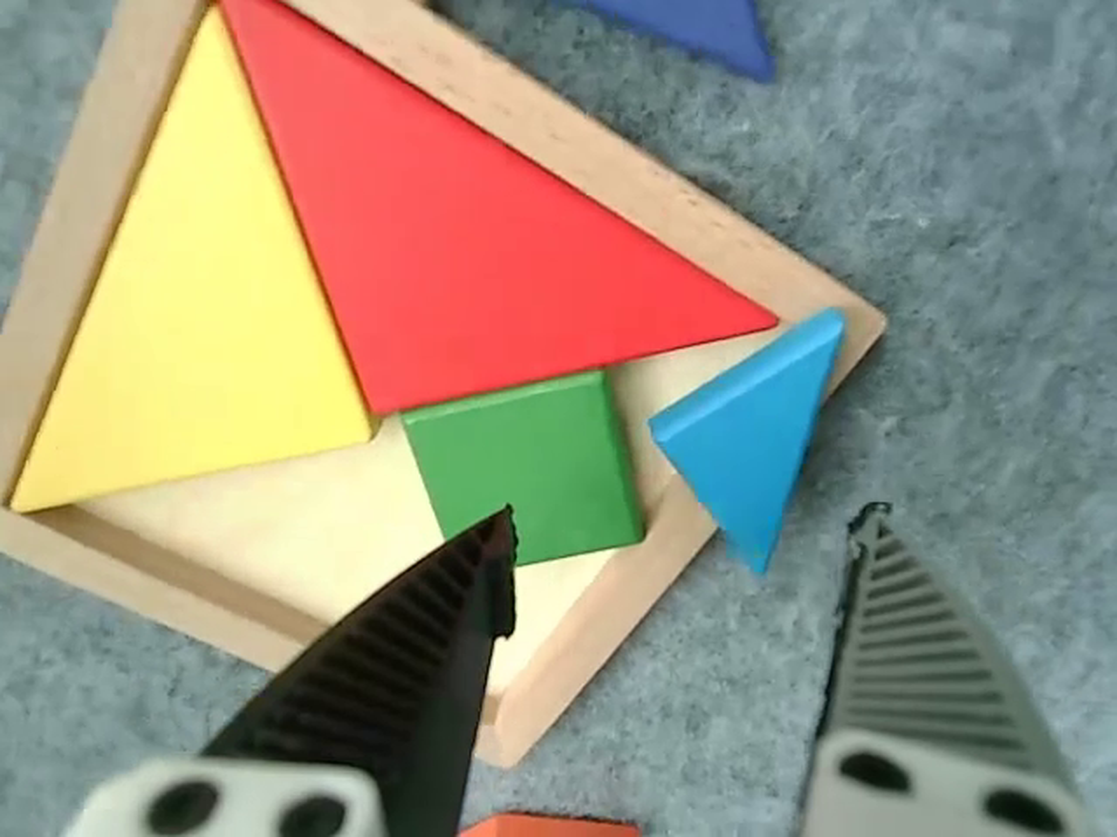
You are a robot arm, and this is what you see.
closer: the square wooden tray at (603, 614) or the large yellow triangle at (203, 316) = large yellow triangle
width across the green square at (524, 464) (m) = 0.036
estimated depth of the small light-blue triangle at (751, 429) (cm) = 12.3
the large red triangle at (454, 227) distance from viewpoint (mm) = 119
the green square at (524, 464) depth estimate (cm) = 13.6
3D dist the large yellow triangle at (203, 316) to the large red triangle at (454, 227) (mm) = 43
